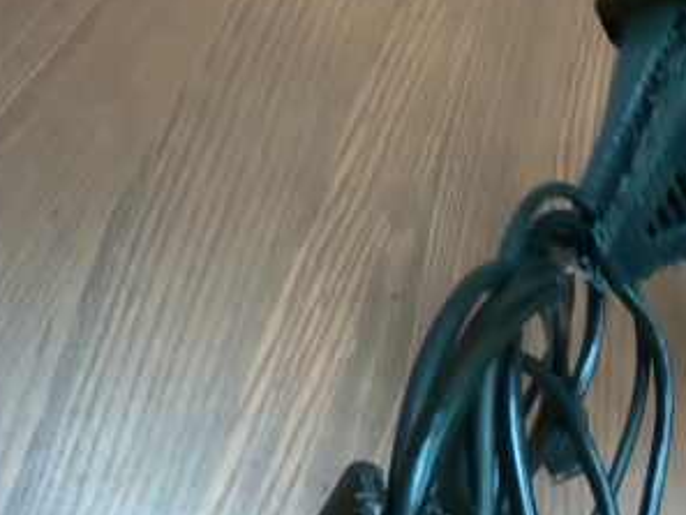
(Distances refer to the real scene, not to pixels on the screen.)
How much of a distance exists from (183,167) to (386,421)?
0.217m

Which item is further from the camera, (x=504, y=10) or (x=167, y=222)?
(x=504, y=10)

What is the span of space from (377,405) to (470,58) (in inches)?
12.36

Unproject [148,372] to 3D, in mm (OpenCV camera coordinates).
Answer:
(-112, 67, 450)

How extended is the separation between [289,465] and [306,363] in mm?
63

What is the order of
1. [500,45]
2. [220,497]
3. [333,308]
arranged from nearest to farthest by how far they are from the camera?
1. [220,497]
2. [333,308]
3. [500,45]

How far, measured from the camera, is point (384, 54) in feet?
1.988

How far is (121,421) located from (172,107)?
225mm

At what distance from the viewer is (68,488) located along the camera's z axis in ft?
1.355

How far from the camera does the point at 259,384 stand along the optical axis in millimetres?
458

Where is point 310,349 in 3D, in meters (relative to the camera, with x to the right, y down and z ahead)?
(-0.019, 0.057, 0.475)

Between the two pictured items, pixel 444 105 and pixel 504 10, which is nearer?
pixel 444 105

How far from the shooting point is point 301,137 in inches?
21.66

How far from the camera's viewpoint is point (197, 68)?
1.842 feet

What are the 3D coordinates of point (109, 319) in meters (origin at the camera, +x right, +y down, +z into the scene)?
(-0.137, 0.037, 0.460)

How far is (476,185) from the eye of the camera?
561 millimetres

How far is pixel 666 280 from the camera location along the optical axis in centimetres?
55.4

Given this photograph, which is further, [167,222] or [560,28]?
[560,28]

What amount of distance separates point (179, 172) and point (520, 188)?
0.252m

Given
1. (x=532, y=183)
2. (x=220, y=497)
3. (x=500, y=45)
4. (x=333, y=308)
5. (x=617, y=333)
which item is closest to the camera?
(x=220, y=497)

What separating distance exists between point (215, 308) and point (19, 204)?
0.138 metres

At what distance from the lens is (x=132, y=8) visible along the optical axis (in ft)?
1.891

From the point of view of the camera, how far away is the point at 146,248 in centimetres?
48.6
